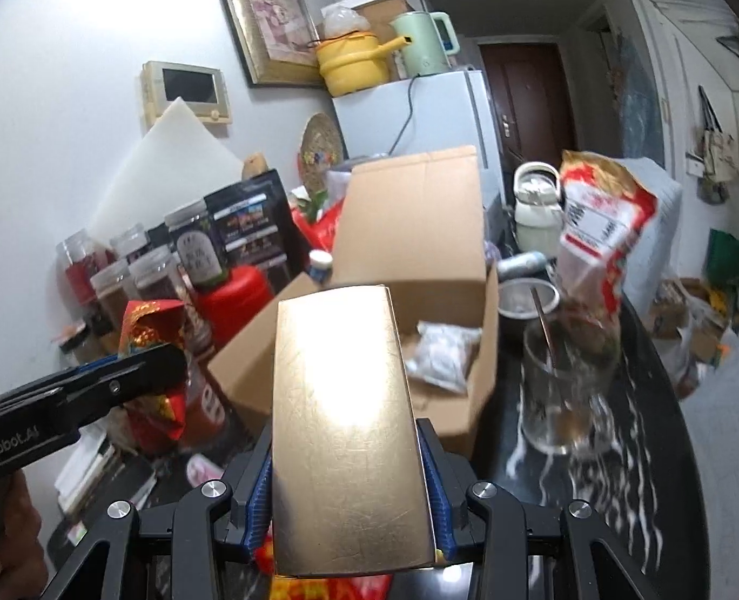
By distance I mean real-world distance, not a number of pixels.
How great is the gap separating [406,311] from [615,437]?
315 millimetres

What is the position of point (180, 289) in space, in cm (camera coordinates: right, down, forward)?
(-23.0, -1.8, 36.2)

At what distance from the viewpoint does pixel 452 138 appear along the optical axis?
970mm

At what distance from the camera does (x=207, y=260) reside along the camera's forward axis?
38.3cm

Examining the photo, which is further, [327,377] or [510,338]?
[510,338]

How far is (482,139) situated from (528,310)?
29.12 inches

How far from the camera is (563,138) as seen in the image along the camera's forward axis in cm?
295.9

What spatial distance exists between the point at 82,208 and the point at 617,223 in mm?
730

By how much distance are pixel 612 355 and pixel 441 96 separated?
0.974 meters

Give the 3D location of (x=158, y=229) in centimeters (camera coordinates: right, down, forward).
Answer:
(-33.6, -12.4, 45.2)

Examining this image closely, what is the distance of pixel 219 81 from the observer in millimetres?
604

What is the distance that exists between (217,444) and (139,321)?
30.3 centimetres

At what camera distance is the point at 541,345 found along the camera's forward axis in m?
0.274

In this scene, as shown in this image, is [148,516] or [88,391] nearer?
[148,516]

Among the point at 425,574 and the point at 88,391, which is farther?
the point at 425,574

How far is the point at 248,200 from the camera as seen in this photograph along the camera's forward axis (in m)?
0.477

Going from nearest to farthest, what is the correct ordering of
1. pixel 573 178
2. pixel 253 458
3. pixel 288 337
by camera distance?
1. pixel 253 458
2. pixel 288 337
3. pixel 573 178

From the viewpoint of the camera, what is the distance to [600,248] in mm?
311

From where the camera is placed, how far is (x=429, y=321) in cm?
45.8

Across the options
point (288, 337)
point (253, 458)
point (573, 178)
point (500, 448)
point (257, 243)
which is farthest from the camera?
point (257, 243)

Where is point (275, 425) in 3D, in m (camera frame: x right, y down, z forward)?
(-0.029, 0.038, 0.094)

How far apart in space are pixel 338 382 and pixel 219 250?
358 millimetres

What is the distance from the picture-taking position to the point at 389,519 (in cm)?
7.3
